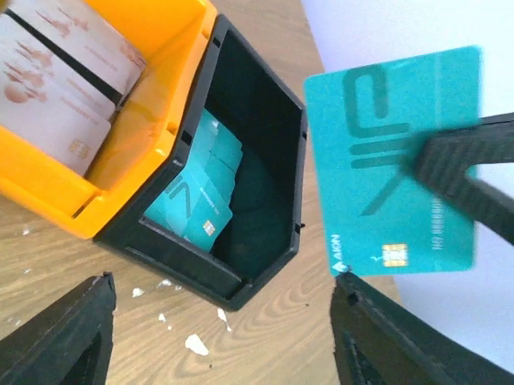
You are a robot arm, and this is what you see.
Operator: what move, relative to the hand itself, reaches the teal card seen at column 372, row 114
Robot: 0.050 meters to the right, 0.037 meters up, 0.044 meters forward
